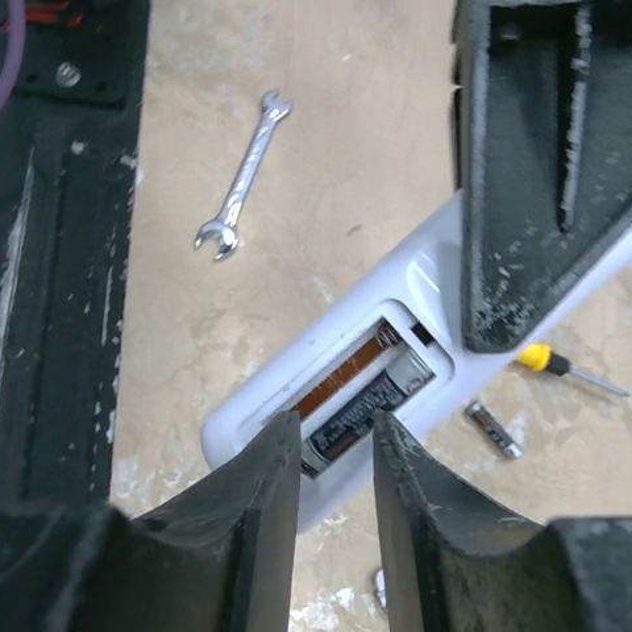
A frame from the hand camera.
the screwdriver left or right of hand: Right.
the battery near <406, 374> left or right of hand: Right.
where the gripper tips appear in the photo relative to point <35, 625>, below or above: Above.
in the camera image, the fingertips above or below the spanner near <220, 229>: Below.
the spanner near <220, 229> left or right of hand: Left.
